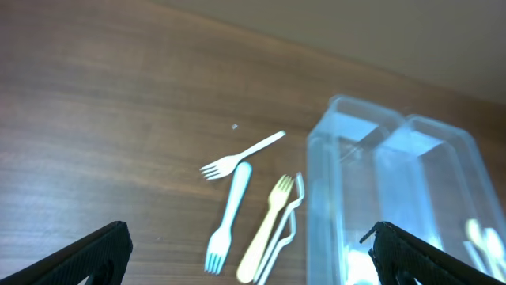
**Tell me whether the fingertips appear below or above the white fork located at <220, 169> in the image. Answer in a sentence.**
In the image, the fingertips are below the white fork located at <220, 169>.

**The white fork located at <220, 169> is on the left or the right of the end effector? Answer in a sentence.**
Relative to my fingers, the white fork located at <220, 169> is on my left.

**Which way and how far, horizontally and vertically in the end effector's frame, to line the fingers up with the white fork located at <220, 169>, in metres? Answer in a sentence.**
Aligning the claw with the white fork located at <220, 169> in the end effector's frame takes 0.049 metres to the left and 0.131 metres down.

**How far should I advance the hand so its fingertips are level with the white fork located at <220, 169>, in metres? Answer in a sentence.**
Counting only the direction the gripper points, the white fork located at <220, 169> is ahead of the jaw tips by 0.257 metres.

